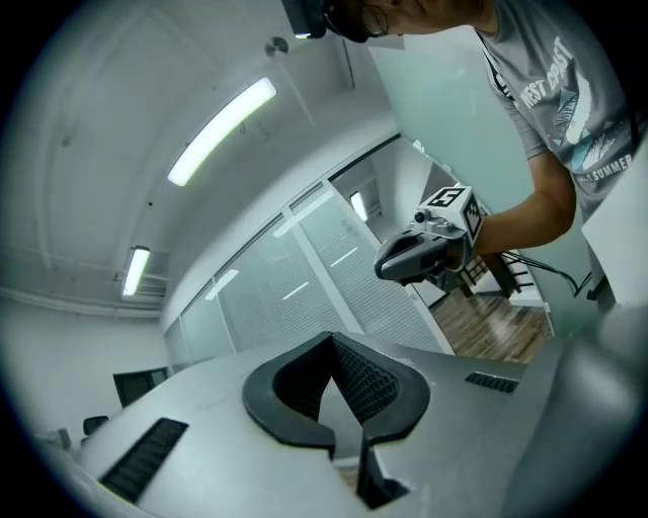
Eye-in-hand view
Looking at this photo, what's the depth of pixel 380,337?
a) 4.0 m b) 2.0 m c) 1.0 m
c)
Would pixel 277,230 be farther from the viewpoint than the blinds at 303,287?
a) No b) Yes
b)
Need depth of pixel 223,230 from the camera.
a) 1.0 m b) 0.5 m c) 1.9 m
c)
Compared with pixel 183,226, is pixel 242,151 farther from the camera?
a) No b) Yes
a)
